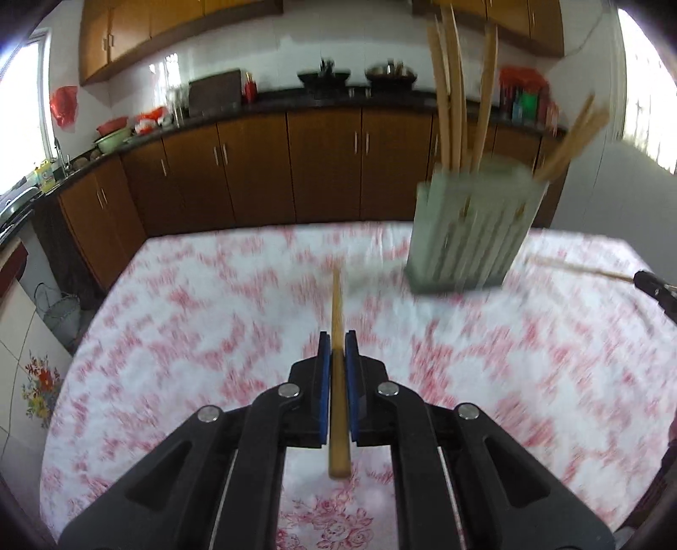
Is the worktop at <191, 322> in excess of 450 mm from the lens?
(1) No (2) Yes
(1)

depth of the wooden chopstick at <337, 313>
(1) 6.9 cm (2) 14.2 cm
(2)

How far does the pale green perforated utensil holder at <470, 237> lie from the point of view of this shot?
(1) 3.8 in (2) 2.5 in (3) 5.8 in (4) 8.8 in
(4)

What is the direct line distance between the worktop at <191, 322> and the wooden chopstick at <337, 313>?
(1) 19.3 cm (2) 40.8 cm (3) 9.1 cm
(1)

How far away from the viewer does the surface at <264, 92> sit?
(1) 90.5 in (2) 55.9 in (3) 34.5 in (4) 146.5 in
(2)

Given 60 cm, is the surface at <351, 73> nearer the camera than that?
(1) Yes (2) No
(2)

